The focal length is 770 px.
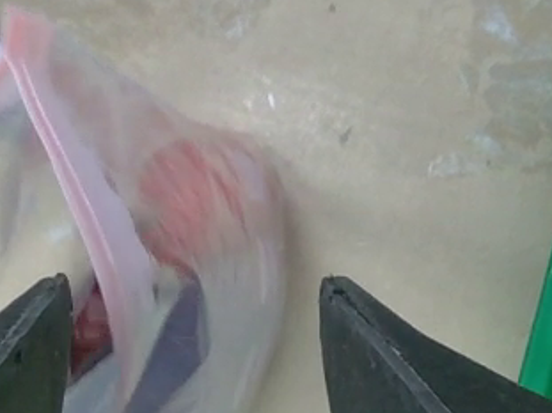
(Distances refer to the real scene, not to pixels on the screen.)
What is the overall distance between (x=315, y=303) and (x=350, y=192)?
0.07 metres

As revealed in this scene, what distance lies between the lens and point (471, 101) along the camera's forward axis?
0.45 m

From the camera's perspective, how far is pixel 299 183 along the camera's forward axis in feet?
1.50

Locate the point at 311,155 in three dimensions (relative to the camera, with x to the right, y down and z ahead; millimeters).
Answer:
(20, -31, 461)

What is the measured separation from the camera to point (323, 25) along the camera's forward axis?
1.580 ft

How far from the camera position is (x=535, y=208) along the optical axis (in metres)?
0.42

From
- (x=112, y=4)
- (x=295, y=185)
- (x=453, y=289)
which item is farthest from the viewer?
(x=112, y=4)

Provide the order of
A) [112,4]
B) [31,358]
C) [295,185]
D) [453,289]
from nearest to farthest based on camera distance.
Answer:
[31,358] → [453,289] → [295,185] → [112,4]

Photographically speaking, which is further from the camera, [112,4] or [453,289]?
[112,4]

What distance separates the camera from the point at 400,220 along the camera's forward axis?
43.8cm

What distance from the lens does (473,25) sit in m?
0.46

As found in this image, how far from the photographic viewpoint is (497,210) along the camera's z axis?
0.43m

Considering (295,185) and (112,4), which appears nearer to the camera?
(295,185)

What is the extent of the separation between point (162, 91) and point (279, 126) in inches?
3.36

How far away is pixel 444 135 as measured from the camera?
1.457ft

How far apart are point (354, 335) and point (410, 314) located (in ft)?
1.03

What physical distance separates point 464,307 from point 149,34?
267mm

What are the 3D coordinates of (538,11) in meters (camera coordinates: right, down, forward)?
(0.149, -0.112, 0.449)

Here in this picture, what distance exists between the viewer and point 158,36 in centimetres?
51.0

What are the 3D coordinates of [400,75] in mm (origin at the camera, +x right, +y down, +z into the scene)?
(72, -78, 460)

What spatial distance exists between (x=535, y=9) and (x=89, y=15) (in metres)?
0.29

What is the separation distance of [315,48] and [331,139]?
61 mm
